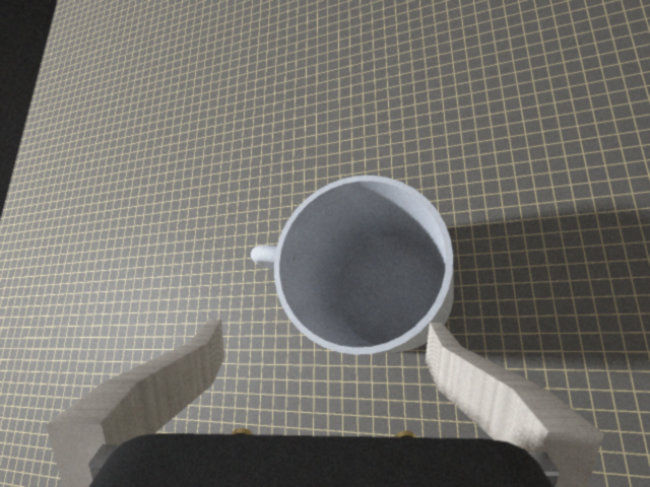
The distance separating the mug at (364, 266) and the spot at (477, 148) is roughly 0.126 metres.
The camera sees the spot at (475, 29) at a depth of 0.308 metres.
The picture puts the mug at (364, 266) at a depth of 0.282 metres.
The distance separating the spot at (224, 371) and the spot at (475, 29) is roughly 0.354 metres.
